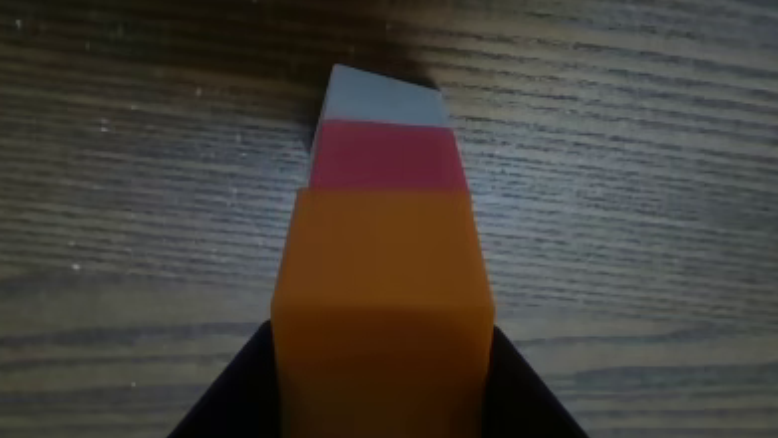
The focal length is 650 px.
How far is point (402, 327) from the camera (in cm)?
7.7
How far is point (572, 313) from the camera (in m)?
0.173
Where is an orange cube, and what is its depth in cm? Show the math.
Position in the image: (383, 293)
Edge pixels: (273, 322), (492, 325)
Apparent size = sqrt((492 - 273)^2 + (325 - 322)^2) = 219 px
Real size: about 2.6 cm
Depth = focal length * real size / apparent size = 650 * 2.6 / 219 = 7.7 cm
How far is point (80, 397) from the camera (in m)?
0.184
